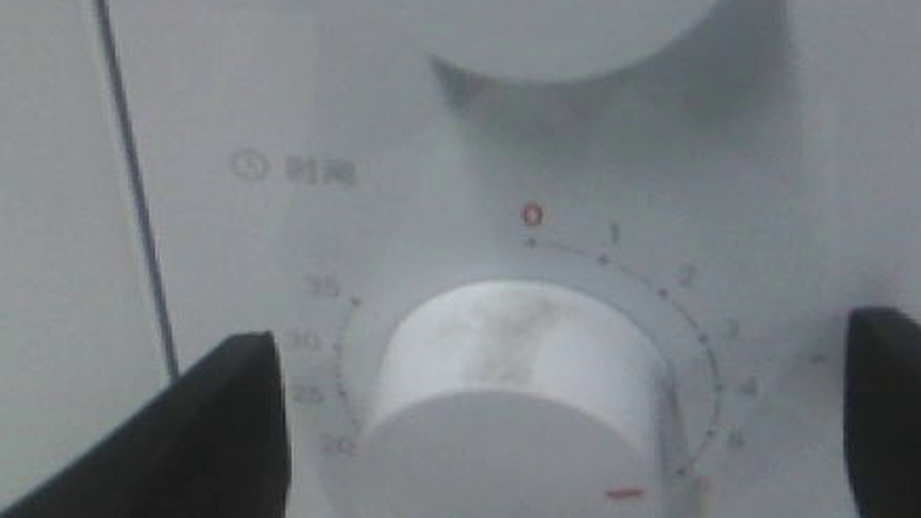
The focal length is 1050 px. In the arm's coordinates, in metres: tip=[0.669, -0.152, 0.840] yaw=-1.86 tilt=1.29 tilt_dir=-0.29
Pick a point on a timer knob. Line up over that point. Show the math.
Timer knob: at (515, 433)
Spot straight below the gripper: (555, 390)
Gap right in the picture ≈ -0.005 m
Gap up in the picture ≈ -0.008 m
Picture right, in the arm's axes = (cos(yaw), sin(yaw)) = (cos(-1.86), sin(-1.86)) = (-0.285, -0.958)
Picture up, in the arm's axes = (-sin(yaw), cos(yaw)) = (0.958, -0.285)
Move = gap right × picture right + gap up × picture up = -0.005 × (-0.285, -0.958) + (-0.008) × (0.958, -0.285) = (-0.006, 0.007) m
Goal = tip + move = (0.669, -0.152) + (-0.006, 0.007) = (0.663, -0.145) m
Distance to move = √((-0.006)² + 0.007²) = 0.009 m
Lined up before moving (within 0.02 m)? 0.009 < 0.02, so yes
